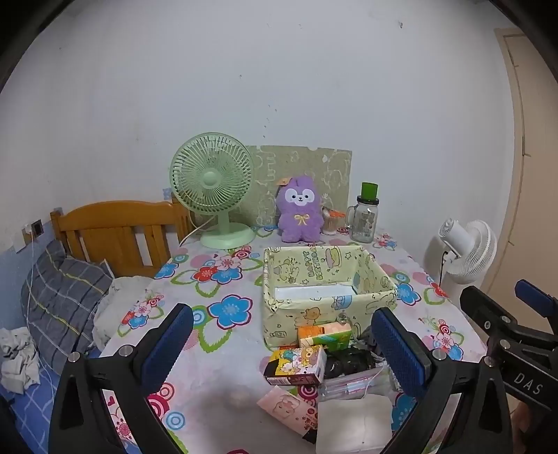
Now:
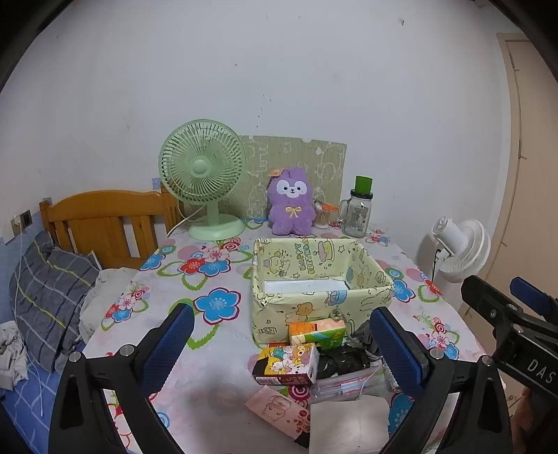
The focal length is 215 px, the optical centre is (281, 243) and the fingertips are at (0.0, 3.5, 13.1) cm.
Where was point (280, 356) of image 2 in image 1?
[290, 358]
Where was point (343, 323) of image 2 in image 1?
[349, 326]
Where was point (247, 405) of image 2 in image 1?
[259, 404]
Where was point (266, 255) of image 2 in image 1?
[276, 262]
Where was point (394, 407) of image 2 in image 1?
[398, 406]
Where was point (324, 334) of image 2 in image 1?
[331, 336]
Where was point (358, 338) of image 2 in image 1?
[364, 341]
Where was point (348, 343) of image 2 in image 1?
[354, 345]
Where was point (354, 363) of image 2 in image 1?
[359, 364]
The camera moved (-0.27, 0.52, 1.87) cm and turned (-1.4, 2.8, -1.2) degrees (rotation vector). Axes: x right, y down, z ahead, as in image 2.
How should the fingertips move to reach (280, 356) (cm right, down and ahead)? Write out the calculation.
Match in image 1: (290, 358)
Lens distortion: too large to triangulate
Depth by eye ≈ 23.5 cm
Right of the camera ≈ -0.1 cm
Down from the camera ≈ 13.6 cm
Offset = (right, down, depth) − fingertips = (-0.1, 13.6, 23.5) − (0.0, 3.5, 13.1) = (-0.1, 10.1, 10.4) cm
Between the fingers? no
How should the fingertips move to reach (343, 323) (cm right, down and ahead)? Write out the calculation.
Match in image 1: (349, 326)
Lens distortion: small
Corrected for the turn = (349, 326) rotated by (1.4, -2.8, 1.2) degrees = (335, 320)
Shift in x = 335 − 343 = -8 px, too small to triangulate
Depth by eye ≈ 25.8 cm
Right of the camera ≈ 8.1 cm
Down from the camera ≈ 10.4 cm
Offset = (right, down, depth) − fingertips = (8.1, 10.4, 25.8) − (0.0, 3.5, 13.1) = (8.1, 6.9, 12.7) cm
Between the fingers? no
